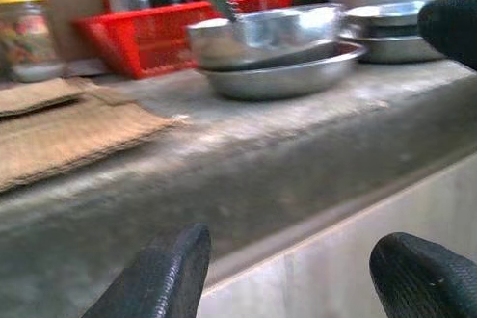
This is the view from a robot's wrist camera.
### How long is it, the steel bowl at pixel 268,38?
135 millimeters end to end.

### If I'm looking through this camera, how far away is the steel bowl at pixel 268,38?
Roughly 325 millimeters.

